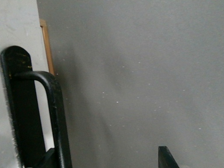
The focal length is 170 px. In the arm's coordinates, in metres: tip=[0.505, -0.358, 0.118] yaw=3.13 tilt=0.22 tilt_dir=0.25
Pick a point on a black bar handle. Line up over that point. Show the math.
Black bar handle: at (61, 127)
Going straight down, the gripper lands at: (130, 120)
Gap right in the picture ≈ -0.030 m
Gap up in the picture ≈ 0.040 m, ignoring height (the point only appears below the landing spot because of the viewpoint)
Picture right, in the arm's axes = (cos(yaw), sin(yaw)) = (cos(3.13), sin(3.13)) = (-1.000, 0.012)
Picture up, in the arm's axes = (-sin(yaw), cos(yaw)) = (-0.012, -1.000)
Move = gap right · picture right + gap up · picture up = -0.030 · (-1.000, 0.012) + 0.040 · (-0.012, -1.000) = (0.030, -0.040) m
Goal = tip + move = (0.505, -0.358) + (0.030, -0.040) = (0.535, -0.398) m
Length of the move = √(0.030² + (-0.040)²) = 0.050 m
Lined up before moving (within 0.02 m)? 0.050 ≥ 0.02, so no
